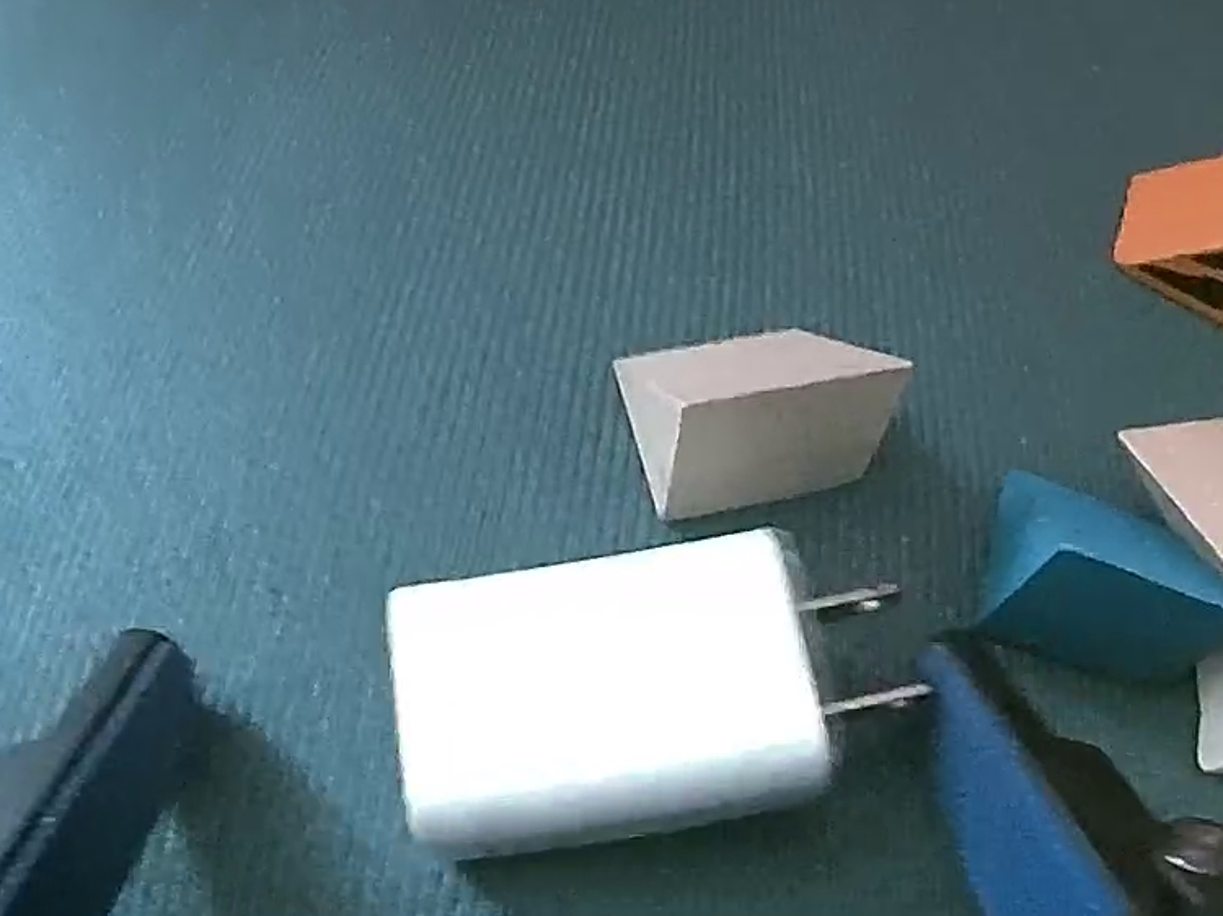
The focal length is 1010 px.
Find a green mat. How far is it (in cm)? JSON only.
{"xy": [224, 194], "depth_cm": 16.2}
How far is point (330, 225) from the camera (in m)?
0.158
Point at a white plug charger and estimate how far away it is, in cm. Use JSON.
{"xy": [609, 693], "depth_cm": 9.1}
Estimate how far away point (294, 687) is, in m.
0.111
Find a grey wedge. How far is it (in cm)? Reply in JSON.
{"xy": [754, 424], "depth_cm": 11.3}
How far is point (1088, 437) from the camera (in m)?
0.133
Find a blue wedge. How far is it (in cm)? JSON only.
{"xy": [1090, 579], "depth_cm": 9.9}
